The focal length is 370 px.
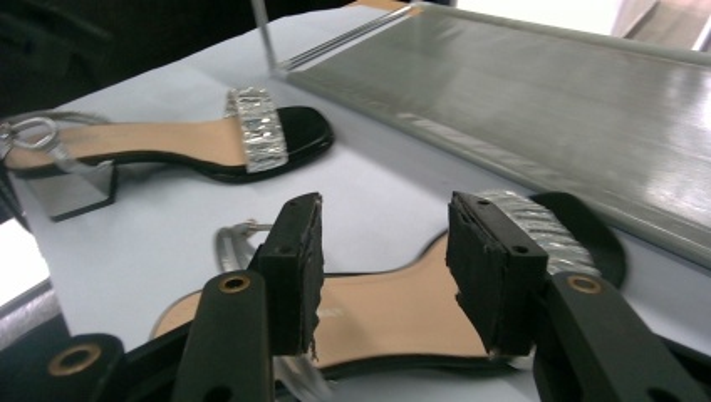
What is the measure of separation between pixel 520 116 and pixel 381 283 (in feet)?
0.725

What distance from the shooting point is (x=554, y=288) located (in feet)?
0.222

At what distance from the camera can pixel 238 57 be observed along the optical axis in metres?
0.471

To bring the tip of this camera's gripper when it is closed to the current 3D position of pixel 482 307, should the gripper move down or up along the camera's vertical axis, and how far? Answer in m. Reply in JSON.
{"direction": "down", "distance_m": 0.018}

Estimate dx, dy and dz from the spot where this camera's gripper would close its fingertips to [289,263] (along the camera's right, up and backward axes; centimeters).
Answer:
(-2.2, -0.6, 3.9)

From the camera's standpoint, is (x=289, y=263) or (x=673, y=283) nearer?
(x=289, y=263)

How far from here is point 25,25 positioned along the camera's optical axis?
223 mm

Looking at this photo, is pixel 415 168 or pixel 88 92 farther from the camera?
pixel 88 92

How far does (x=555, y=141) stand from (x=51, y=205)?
0.406 metres

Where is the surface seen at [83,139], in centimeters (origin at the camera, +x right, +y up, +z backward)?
(-20.9, 4.7, -27.7)

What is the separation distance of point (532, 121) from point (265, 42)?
0.286 meters

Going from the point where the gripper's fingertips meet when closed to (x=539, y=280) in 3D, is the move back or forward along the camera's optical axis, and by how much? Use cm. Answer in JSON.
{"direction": "back", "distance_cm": 4.0}

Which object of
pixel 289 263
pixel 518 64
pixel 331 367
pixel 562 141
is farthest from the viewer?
pixel 518 64

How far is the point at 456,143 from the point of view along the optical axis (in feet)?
0.970

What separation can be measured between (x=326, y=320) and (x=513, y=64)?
0.344m

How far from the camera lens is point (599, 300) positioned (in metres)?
0.063

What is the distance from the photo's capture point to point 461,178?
0.899ft

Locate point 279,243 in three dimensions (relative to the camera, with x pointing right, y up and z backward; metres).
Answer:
(-0.016, -0.009, -0.078)

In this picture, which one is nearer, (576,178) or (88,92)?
(576,178)

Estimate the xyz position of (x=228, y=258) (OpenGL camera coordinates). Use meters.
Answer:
(-0.050, -0.023, -0.145)

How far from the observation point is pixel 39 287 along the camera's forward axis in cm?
109.6

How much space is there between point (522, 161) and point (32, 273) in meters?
1.423

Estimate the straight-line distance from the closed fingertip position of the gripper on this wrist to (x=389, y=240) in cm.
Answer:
13.0

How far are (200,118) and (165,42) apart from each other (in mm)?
936

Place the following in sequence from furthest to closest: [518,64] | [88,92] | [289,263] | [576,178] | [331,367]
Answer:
[88,92] → [518,64] → [576,178] → [331,367] → [289,263]

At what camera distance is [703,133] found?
0.278m

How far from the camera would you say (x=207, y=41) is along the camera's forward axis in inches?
46.71
